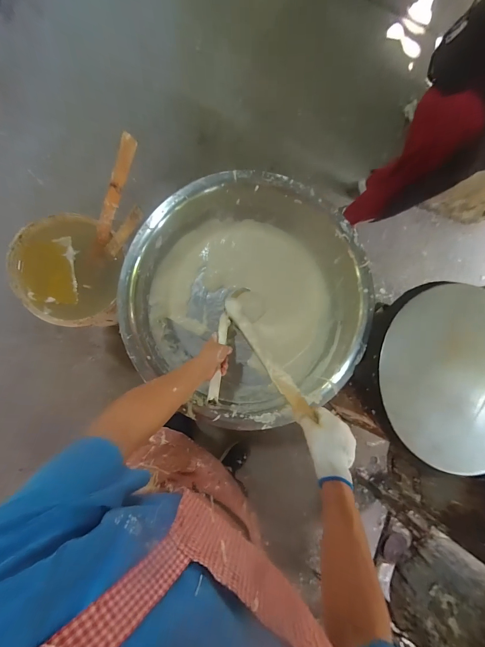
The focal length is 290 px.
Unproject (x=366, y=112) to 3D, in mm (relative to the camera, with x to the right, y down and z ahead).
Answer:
(655, -1116, 1541)

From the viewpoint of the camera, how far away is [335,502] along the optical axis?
439mm

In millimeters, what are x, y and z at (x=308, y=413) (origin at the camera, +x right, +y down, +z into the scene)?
(129, 174, 565)

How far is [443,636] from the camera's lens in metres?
0.832

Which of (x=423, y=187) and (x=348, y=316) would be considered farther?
(x=423, y=187)

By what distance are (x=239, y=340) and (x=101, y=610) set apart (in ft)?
2.134

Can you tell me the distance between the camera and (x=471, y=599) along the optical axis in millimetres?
851

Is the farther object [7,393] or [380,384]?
[7,393]

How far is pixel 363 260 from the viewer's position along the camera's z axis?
2.159 ft

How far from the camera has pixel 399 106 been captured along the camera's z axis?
60.30 inches

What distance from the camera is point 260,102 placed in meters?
1.602

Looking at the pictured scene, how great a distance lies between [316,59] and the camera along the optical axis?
5.362ft

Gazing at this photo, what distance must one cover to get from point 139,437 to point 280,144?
67.23 inches

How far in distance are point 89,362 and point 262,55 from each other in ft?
6.109

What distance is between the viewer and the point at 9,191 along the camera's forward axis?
53.87 inches

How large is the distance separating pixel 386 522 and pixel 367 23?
253.0cm

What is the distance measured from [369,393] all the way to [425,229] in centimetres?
131.1

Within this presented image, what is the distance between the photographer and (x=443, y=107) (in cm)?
73.7

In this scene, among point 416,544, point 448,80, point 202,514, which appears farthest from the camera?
point 416,544

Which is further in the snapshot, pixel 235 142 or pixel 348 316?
pixel 235 142

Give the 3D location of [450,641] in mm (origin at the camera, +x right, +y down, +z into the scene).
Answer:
(581, 888, 811)

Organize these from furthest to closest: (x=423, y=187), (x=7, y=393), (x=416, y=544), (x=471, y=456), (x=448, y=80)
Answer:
(x=7, y=393)
(x=416, y=544)
(x=423, y=187)
(x=448, y=80)
(x=471, y=456)

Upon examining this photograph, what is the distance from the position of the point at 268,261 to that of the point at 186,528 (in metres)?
0.670
